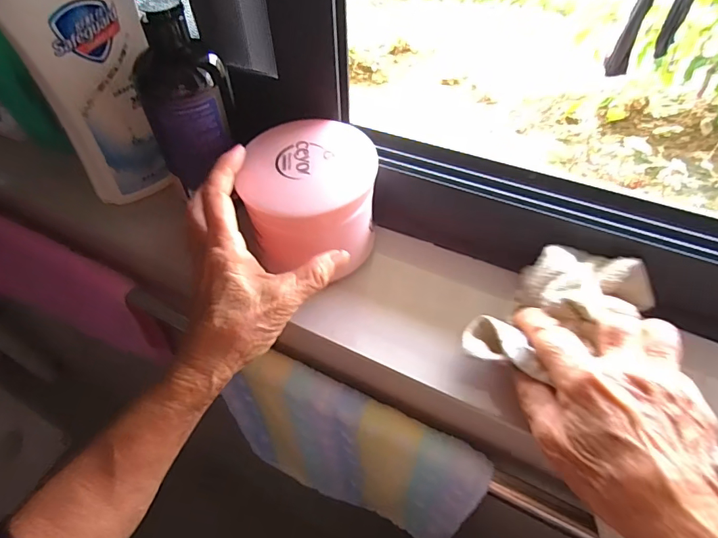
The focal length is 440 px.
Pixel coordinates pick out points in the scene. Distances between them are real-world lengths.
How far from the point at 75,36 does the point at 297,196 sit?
0.203 metres

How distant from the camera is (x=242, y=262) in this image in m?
0.278

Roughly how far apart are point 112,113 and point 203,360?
0.235 m

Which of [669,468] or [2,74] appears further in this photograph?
[2,74]

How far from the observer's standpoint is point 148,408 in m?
0.259

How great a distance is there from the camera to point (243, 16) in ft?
1.144

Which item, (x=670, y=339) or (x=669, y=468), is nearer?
(x=669, y=468)

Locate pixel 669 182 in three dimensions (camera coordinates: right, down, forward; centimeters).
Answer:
(145.8, -41.4, 220.4)

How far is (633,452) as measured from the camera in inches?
8.58

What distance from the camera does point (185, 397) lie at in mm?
257

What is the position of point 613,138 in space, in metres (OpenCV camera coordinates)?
(1.398, -0.723, 2.548)

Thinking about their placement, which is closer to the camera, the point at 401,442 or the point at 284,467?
the point at 401,442

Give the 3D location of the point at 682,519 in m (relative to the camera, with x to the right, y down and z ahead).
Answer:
(0.135, 0.105, 0.202)

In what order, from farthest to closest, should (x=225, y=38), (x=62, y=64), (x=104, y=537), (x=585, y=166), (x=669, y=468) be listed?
(x=585, y=166)
(x=225, y=38)
(x=62, y=64)
(x=104, y=537)
(x=669, y=468)

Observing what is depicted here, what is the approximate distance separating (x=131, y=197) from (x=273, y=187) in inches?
7.59

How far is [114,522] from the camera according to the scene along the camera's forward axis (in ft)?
0.840

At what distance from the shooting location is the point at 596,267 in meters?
0.308

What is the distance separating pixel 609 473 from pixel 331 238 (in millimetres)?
202

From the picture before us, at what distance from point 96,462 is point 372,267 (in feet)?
0.751

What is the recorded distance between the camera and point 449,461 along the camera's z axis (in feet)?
0.998

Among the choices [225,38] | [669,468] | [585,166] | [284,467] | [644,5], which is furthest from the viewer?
[585,166]

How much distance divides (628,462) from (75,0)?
43.3cm

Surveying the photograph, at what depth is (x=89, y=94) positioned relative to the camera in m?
0.331
